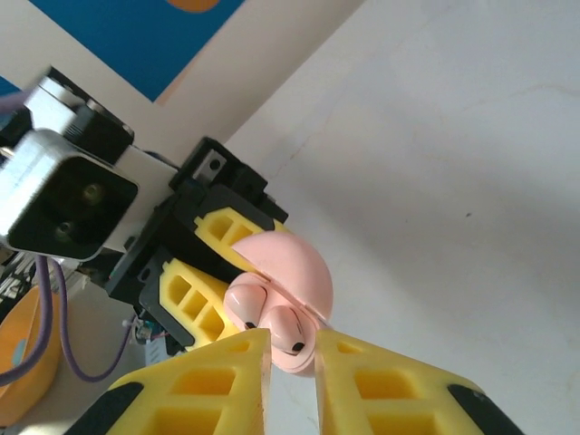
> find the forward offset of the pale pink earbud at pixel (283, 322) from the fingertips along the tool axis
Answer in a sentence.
For the fingertips to be even with the pale pink earbud at pixel (283, 322), the arm must advance 1.8 cm.
